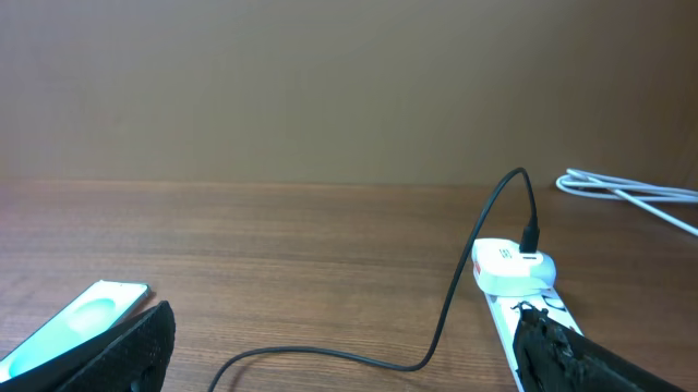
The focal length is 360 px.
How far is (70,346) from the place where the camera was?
1.020 feet

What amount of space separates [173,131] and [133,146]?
0.090m

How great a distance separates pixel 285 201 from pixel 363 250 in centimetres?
18.9

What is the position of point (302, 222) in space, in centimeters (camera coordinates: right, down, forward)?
(-6.3, 4.1, 52.1)

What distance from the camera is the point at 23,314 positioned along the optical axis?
1.170 ft

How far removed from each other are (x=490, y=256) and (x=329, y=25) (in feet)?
1.342

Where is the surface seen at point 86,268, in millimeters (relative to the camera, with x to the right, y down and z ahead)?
(-314, 89, 426)

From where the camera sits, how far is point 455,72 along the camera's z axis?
0.555 m

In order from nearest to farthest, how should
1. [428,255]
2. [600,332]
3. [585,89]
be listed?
[600,332]
[428,255]
[585,89]

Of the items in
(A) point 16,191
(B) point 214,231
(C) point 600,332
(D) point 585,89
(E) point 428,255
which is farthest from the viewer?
(A) point 16,191

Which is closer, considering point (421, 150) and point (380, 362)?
point (380, 362)

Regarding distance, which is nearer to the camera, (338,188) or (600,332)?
(600,332)

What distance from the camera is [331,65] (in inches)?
22.20

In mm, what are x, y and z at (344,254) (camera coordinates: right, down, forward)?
(-2, 75, 447)

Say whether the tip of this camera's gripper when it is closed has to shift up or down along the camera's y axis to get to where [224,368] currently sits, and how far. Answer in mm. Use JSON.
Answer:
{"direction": "down", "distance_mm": 112}

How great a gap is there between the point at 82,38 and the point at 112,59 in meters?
0.053

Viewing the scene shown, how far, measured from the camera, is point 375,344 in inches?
12.50

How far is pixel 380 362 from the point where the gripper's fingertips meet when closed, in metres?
0.232

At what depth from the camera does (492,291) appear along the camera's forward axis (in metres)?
0.334

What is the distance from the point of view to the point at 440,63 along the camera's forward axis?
0.551 metres

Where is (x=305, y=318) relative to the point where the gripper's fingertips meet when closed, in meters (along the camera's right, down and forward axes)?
(-0.039, 0.087, 0.253)

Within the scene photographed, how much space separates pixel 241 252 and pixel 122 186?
0.352m

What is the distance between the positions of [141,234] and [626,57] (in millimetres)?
761

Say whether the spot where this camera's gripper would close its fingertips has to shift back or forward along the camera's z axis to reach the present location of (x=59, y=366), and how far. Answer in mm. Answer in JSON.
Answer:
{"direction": "back", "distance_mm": 33}

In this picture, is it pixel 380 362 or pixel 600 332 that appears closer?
pixel 380 362

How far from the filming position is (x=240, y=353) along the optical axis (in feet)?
1.020

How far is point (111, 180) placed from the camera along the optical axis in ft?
2.221
